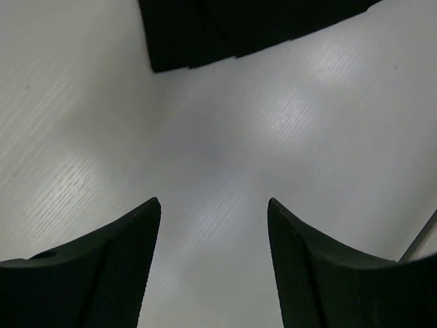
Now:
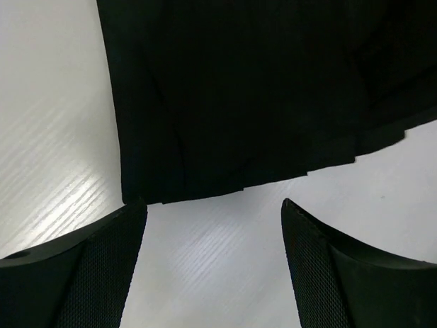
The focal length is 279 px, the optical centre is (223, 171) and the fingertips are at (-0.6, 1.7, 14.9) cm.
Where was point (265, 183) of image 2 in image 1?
[285, 41]
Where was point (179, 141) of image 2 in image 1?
out of view
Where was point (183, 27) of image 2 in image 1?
out of view
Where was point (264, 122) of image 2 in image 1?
out of view
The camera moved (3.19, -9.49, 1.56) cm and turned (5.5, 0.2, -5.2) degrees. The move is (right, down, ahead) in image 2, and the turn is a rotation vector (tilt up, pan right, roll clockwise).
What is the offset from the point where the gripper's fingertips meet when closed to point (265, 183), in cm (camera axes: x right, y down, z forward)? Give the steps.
Same point in image 1: (285, 41)
Lens distortion: small
Corrected for the turn = (285, 41) rotated by (-5.5, -0.2, 5.2) degrees = (292, 78)
Disparity in y = 78 - 183 = -105 px
Pixels from centre = 78 - 171 = -93 px
Depth = (focal length * move down - pixels from centre * move ahead) / disparity = (279 * (-9.49) - (-93) * 1.56) / (-105) = (-2647.71 - (-145.08)) / (-105) = -2502.63 / (-105) = 23.8 cm
Right of the camera = (x - centre x) * depth / focal length = (265 - 223) * 23.8 / 279 = 3.6 cm
Down from the camera = (y - centre y) * depth / focal length = (183 - 171) * 23.8 / 279 = 1.0 cm
From the fingertips = (right, down, depth) - fingertips = (3.6, 1.0, 23.8) - (-0.6, 1.7, 14.9) = (4.2, -0.7, 8.9) cm
Between the fingers? no
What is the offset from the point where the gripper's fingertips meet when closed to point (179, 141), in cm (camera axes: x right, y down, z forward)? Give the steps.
Same point in image 1: out of view, so can't triangulate
Estimated depth ~ 20.7 cm
Right of the camera = (x - centre x) * depth / focal length = (179 - 223) * 20.7 / 279 = -3.3 cm
Down from the camera = (y - centre y) * depth / focal length = (141 - 171) * 20.7 / 279 = -2.2 cm
From the fingertips = (right, down, depth) - fingertips = (-3.3, -2.2, 20.7) - (-0.6, 1.7, 14.9) = (-2.7, -3.9, 5.8) cm
Between the fingers? no
